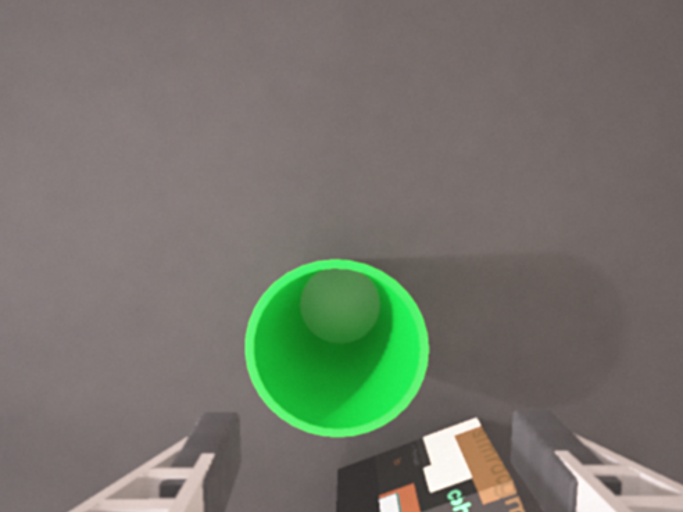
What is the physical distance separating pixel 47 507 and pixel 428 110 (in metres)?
0.33

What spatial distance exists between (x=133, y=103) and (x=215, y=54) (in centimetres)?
5.2

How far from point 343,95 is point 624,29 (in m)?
0.15

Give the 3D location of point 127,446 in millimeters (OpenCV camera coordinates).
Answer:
(-129, 114, 275)

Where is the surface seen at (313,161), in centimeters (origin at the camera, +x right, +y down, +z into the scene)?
(-1.6, -5.1, 25.3)

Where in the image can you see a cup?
(336, 348)

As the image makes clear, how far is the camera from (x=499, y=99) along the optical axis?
0.813 ft

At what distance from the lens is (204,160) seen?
0.833 feet

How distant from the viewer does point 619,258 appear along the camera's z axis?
25.7cm

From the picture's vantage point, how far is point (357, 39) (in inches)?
9.65

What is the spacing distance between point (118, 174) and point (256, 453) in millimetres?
179

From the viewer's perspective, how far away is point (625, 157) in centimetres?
25.1

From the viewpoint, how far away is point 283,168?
25.4 centimetres

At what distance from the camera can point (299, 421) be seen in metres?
0.18

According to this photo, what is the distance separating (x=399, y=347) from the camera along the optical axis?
0.21m
